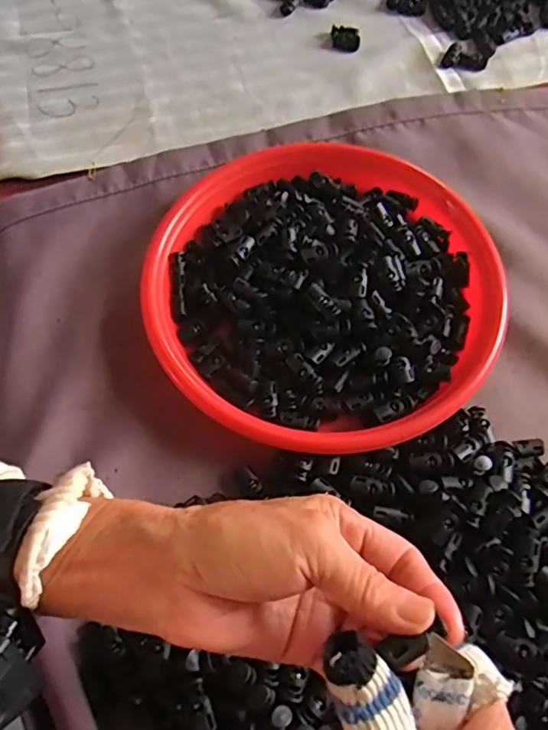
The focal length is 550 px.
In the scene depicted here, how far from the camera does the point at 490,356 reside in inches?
14.61

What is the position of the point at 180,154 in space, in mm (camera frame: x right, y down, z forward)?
(-82, -183, 479)

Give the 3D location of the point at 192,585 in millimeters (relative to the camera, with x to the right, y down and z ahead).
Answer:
(-32, 86, 214)

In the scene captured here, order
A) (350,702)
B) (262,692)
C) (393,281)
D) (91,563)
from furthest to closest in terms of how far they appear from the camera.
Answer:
(393,281), (262,692), (91,563), (350,702)

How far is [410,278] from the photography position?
1.306ft

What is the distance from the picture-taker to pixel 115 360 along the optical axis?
40.2cm

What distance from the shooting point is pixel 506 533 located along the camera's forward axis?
1.087 ft

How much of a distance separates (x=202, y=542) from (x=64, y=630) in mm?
153

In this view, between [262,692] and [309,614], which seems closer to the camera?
[309,614]

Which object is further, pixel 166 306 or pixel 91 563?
pixel 166 306

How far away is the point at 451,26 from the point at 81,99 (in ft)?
1.242

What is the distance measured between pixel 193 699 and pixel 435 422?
0.212m

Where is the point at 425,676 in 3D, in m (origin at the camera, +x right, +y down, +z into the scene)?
(0.056, 0.116, 0.204)

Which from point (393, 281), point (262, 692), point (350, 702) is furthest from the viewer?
point (393, 281)

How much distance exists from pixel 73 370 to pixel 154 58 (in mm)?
347

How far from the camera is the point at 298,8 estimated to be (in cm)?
57.5

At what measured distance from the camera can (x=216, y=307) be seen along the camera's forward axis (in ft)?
1.323

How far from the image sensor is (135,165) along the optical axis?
0.473 m

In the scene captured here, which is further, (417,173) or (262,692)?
(417,173)

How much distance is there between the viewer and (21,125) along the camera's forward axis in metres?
0.503

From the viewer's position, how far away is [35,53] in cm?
55.1

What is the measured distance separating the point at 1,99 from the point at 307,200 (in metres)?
0.317

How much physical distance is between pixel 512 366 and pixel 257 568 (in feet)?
0.890
